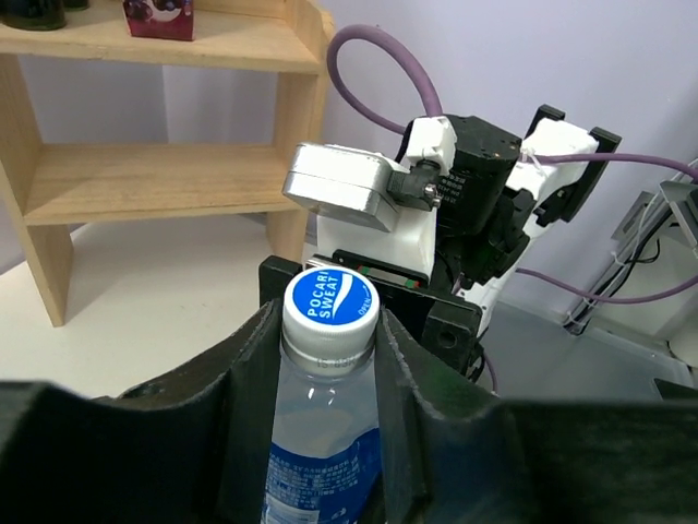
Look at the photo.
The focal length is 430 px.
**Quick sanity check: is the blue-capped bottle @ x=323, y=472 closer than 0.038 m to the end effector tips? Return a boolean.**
False

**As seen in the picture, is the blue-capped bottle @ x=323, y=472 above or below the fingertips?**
Below

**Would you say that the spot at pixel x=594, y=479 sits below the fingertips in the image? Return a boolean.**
True

